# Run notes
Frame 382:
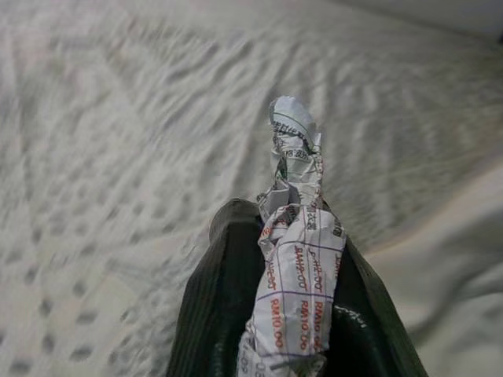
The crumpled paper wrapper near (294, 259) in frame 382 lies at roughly 2.4 in from the camera.
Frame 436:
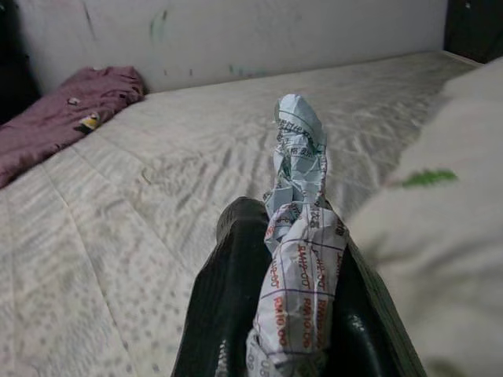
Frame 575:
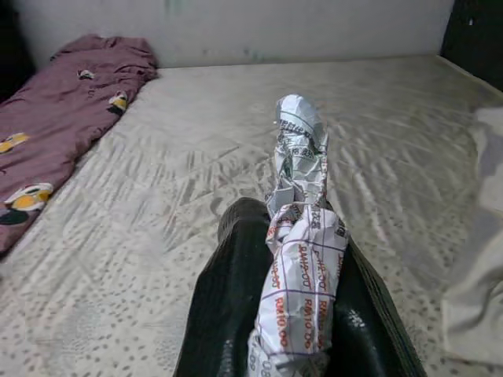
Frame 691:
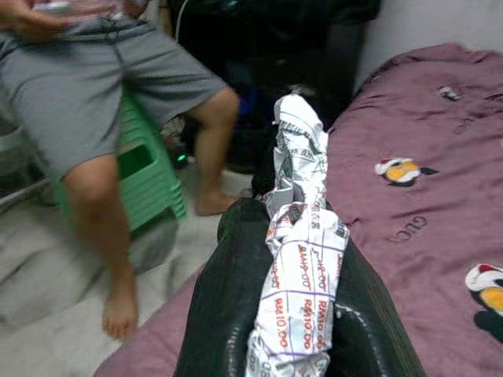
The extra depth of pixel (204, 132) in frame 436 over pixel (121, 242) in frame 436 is 14.2 in.
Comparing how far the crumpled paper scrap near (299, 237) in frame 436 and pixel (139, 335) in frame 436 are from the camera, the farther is pixel (139, 335) in frame 436.
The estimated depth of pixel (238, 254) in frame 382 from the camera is 2.6 in.
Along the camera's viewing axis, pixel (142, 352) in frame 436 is 12.3 in out.
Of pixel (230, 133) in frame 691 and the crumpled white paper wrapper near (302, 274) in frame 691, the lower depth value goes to the crumpled white paper wrapper near (302, 274) in frame 691.
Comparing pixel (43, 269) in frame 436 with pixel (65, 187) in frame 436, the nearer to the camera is pixel (43, 269) in frame 436.
